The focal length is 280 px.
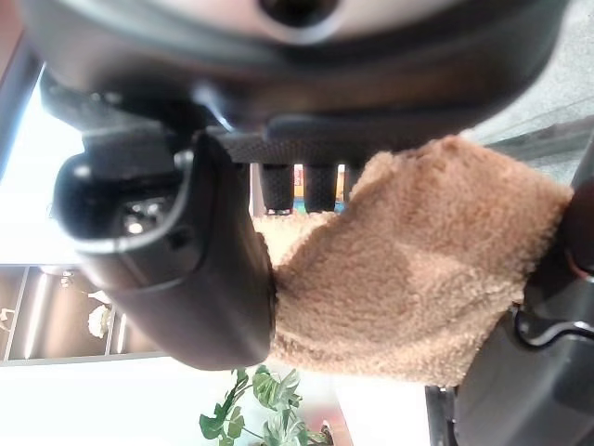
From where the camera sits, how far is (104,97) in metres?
0.053

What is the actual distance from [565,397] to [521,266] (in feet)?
0.133

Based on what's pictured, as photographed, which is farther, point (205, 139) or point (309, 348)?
point (309, 348)

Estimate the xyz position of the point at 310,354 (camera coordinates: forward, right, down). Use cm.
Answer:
(9.6, 0.5, 4.2)

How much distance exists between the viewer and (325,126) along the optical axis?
6.2 cm

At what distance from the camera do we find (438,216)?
86mm

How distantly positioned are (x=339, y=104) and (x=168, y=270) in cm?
5.0

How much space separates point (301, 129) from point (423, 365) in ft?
0.304

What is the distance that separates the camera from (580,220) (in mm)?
76

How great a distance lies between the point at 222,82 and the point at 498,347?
4.57 inches

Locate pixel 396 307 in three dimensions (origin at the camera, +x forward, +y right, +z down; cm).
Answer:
(9.1, 3.3, 2.4)

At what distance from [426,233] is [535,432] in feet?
0.250

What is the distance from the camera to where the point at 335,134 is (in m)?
0.065

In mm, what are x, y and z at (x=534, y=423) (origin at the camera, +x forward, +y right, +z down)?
(90, 78, 63)

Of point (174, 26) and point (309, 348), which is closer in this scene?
point (174, 26)

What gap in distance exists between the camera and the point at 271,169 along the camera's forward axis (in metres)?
0.108

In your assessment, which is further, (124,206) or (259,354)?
(259,354)

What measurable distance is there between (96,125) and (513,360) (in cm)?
13.4

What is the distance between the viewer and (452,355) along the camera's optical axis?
0.100 meters

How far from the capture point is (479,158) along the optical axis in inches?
3.24

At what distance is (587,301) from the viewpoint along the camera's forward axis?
0.073 m
